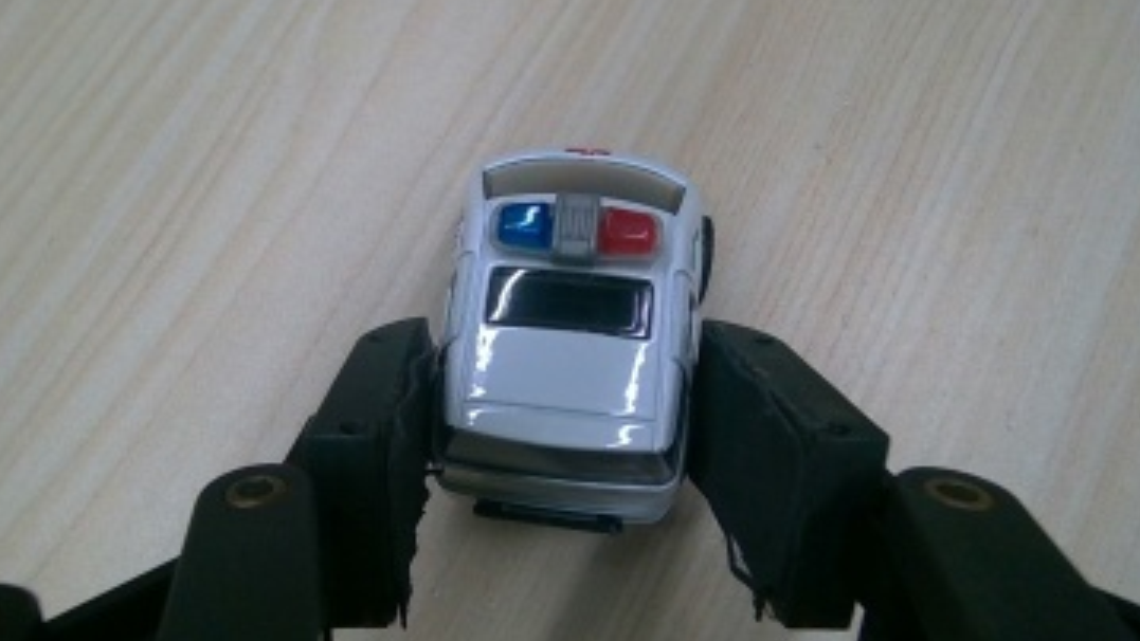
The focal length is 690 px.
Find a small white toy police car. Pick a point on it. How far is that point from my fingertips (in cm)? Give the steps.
Where the fingertips would meet: at (570, 382), depth ≈ 11.2 cm
Small white toy police car: at (585, 239), depth ≈ 9.4 cm
Forward = object depth - fingertip depth = 9.4 - 11.2 = -1.8 cm
Right of the fingertips ≈ 0.0 cm
Down from the fingertips ≈ -2.1 cm
Total distance = √(forward² + right² + down²) = √((-1.8)² + 0.0² + (-2.1)²) = 2.8 cm
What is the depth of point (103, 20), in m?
0.16
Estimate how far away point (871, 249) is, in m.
0.13
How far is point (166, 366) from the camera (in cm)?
13.2
